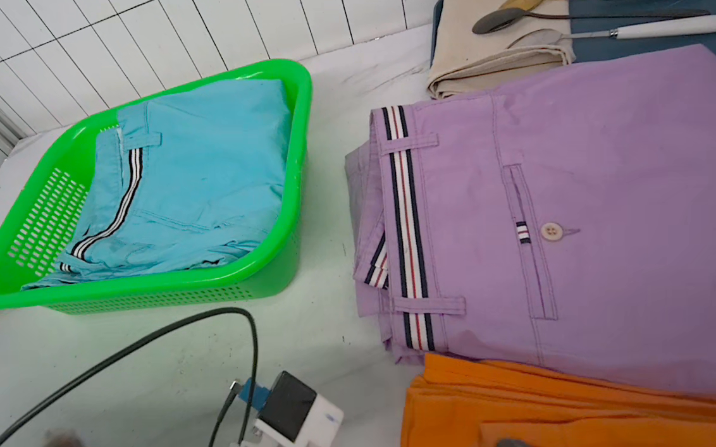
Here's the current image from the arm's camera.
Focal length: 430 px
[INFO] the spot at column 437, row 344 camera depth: 319 mm
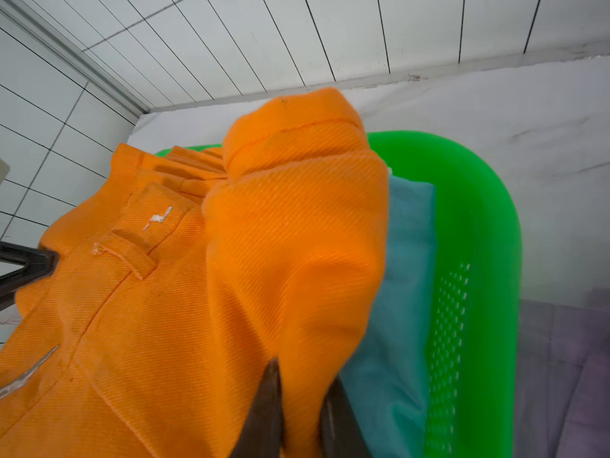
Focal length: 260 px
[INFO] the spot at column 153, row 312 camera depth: 144 mm
